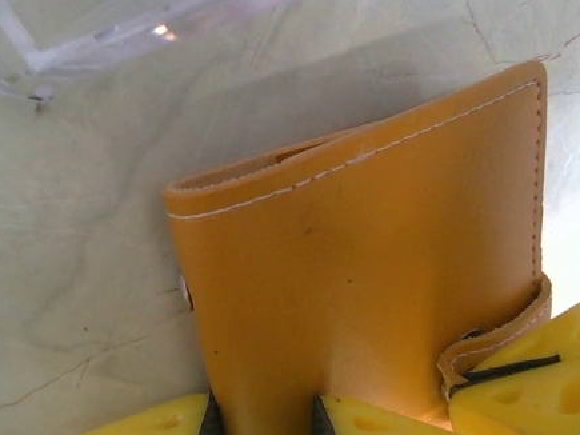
Q1. Give the 3D distance separating pixel x=512, y=314 and pixel x=70, y=71. I need it in cm.
A1. 9.7 centimeters

Q2. For this image, determine the depth of pixel x=419, y=367. I need it in cm.
A2. 10.0 centimeters

Q3. what is distance of pixel x=70, y=71 to the camera
I need it in cm.
A3. 6.6 centimeters

Q4. Say the depth of pixel x=480, y=262. I need it in cm.
A4. 10.2 centimeters

